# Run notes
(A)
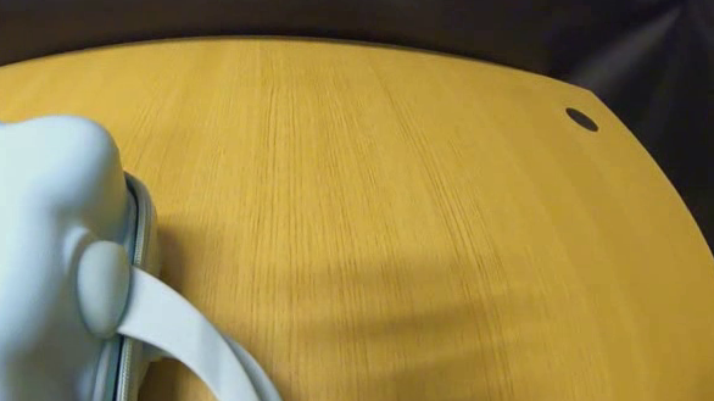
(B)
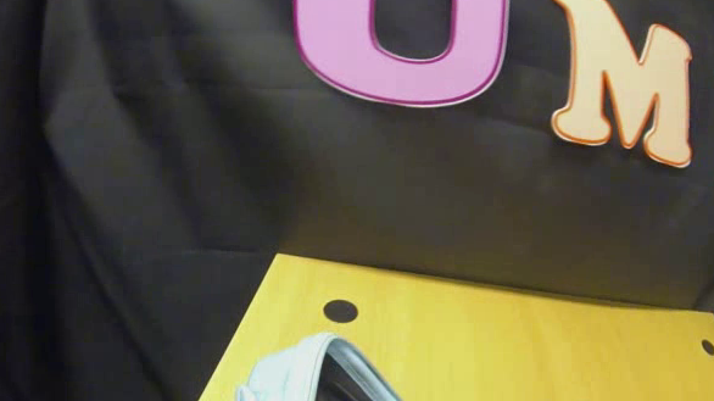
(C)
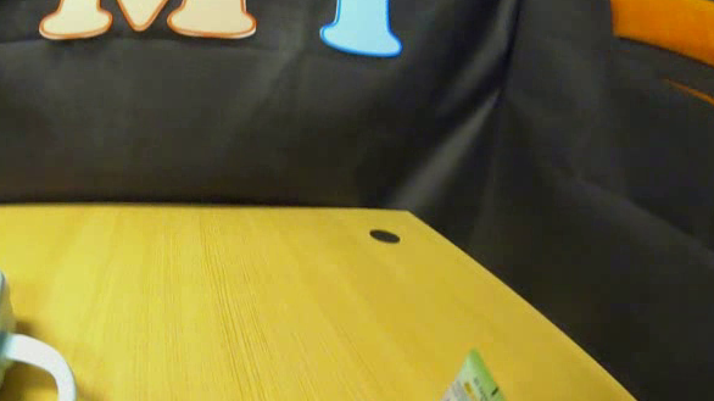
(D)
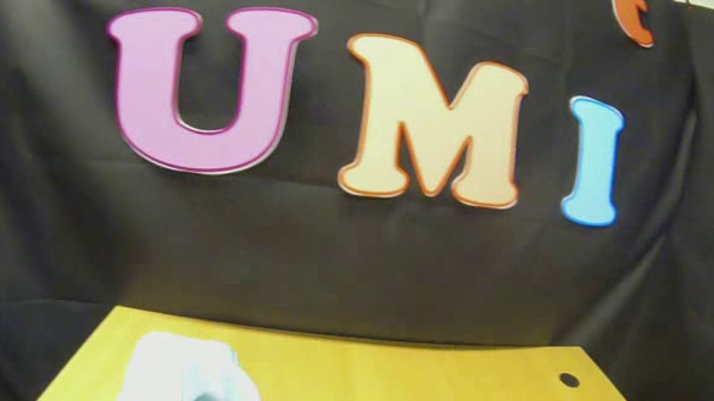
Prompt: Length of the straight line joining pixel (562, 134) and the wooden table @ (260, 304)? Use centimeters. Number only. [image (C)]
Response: 69.6

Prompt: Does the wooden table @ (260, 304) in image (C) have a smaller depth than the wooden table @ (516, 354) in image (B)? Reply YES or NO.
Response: YES

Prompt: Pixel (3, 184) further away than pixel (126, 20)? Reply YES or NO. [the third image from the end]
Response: NO

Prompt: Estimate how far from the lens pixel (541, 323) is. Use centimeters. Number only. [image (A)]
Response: 25.7

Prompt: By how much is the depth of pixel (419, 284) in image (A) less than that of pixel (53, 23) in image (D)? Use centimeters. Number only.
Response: 19.1

